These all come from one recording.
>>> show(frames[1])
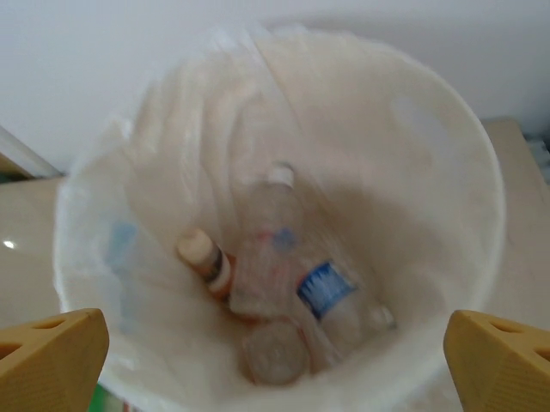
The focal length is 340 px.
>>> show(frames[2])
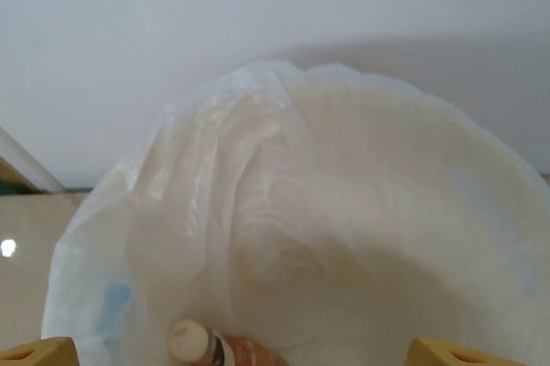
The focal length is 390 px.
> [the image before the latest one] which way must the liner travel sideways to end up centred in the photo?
left
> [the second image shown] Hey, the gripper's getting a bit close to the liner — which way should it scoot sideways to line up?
left
